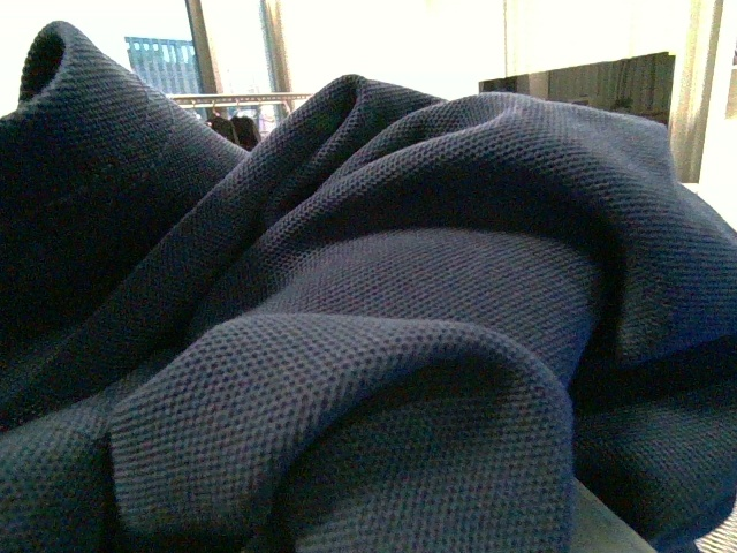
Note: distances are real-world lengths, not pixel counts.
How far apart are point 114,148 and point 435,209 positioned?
4.7cm

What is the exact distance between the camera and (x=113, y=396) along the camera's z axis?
0.068 metres

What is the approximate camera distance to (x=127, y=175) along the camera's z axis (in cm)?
6.8

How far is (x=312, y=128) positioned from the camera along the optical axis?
0.077 meters

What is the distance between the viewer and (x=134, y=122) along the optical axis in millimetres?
67

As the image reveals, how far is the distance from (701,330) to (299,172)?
65 mm

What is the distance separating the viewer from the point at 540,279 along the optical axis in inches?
2.45

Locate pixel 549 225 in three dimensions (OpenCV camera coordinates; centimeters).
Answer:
(2.6, -0.8, 6.5)

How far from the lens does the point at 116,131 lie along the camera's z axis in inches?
2.57

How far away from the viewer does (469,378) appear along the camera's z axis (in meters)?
0.058

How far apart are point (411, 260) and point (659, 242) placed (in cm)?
3.3

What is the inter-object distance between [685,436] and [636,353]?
0.025 meters

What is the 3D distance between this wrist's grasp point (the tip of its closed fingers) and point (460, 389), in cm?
4.4

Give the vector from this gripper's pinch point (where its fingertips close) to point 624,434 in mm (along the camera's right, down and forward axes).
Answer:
(35, 8, -22)

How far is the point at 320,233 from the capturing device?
70mm

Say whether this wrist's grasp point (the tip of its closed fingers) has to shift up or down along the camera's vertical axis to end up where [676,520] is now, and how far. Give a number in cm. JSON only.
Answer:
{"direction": "down", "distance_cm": 2.2}

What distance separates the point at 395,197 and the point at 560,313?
1.11 inches

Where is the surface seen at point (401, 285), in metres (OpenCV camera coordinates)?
(0.005, 0.000, 0.064)

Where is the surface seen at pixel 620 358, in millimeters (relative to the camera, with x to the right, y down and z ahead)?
(38, 11, 69)

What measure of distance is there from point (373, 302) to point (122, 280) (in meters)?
0.045

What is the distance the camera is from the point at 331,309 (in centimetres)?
6.5

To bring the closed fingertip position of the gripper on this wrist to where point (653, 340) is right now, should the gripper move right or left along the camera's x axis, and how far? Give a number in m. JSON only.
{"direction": "right", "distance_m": 0.030}

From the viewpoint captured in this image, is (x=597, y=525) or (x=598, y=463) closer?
(x=597, y=525)
